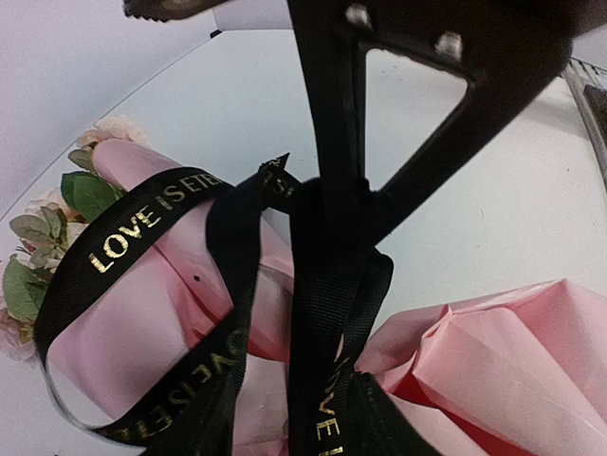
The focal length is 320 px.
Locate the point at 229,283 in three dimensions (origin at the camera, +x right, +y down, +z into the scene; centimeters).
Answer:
(-2.5, 2.3, 12.0)

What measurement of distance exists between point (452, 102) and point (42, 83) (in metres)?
0.603

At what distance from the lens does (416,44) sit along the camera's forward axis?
63mm

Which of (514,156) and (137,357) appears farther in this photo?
(514,156)

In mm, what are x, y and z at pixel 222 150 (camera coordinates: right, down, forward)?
(-78, -77, 336)

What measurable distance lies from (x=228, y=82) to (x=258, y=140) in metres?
0.178

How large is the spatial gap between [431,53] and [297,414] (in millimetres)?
118

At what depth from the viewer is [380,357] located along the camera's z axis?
4.90 inches

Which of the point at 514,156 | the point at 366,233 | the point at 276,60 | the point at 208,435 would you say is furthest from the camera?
the point at 276,60

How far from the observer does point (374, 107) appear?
13.83 inches

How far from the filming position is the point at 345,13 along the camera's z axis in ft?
0.207

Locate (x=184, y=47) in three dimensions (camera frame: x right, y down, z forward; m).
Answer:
(-0.248, -0.389, 0.624)

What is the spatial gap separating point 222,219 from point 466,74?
0.101m

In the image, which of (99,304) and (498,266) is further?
(498,266)

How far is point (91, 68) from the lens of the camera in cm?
44.7

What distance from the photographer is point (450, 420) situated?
0.307 ft

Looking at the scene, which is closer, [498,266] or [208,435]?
[208,435]

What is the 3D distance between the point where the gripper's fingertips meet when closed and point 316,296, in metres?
0.030

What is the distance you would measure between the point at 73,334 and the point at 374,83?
412mm

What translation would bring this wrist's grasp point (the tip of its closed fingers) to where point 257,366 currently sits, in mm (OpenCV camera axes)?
(-15, 2, 20)

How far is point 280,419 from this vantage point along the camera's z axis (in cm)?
10.9

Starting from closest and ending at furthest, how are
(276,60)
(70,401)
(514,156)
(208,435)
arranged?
1. (208,435)
2. (70,401)
3. (514,156)
4. (276,60)

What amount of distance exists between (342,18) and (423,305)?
0.607ft

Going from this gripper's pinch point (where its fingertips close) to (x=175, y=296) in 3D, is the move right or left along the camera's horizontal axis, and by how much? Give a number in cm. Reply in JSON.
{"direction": "left", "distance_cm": 4.9}

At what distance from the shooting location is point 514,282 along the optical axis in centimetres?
19.6

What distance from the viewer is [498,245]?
0.217 meters

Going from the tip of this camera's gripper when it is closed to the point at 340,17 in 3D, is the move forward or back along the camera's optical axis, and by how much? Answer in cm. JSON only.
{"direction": "back", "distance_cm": 3.0}
